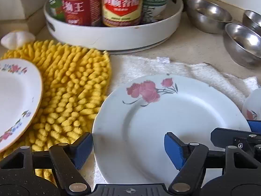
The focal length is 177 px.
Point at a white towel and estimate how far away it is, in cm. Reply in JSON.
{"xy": [189, 70], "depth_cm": 27.7}
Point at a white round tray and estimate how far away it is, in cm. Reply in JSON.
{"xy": [117, 35], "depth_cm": 25.6}
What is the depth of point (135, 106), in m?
0.174
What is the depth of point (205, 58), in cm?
31.0
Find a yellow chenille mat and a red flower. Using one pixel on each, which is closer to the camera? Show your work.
Yellow chenille mat: pixel (70, 91), depth ≈ 22.4 cm
Red flower: pixel (149, 91), depth ≈ 18.5 cm
Depths: 18.5 < 22.4
Closer: red flower
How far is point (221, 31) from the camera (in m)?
0.344
